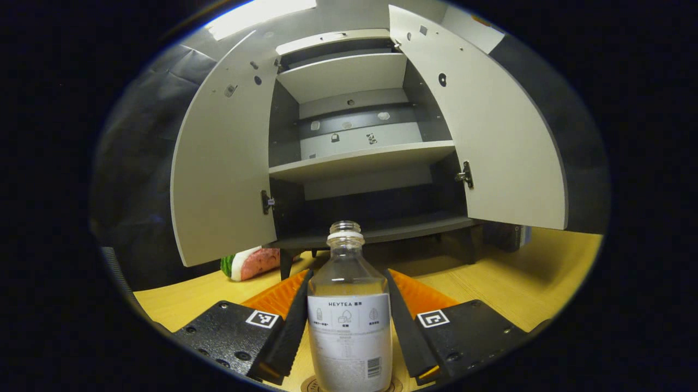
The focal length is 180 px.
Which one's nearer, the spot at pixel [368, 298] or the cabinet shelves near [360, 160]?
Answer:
spot at pixel [368, 298]
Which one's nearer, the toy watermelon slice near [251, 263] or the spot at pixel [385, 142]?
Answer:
toy watermelon slice near [251, 263]
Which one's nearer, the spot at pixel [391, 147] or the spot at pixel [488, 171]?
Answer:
spot at pixel [488, 171]
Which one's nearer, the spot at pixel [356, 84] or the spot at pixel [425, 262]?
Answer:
spot at pixel [425, 262]
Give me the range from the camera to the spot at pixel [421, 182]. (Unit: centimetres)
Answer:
55.3
